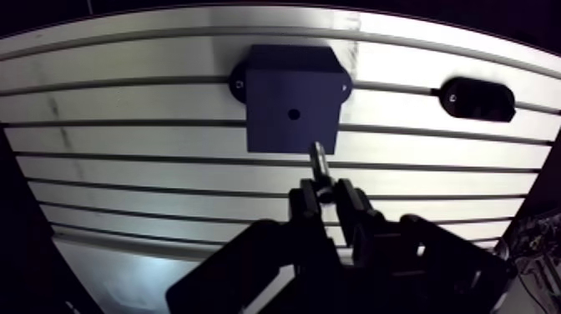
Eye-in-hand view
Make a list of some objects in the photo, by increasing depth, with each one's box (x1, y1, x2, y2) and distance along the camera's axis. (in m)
1. dark blue box: [245, 45, 351, 154], 0.240 m
2. black plastic part: [437, 78, 515, 122], 0.288 m

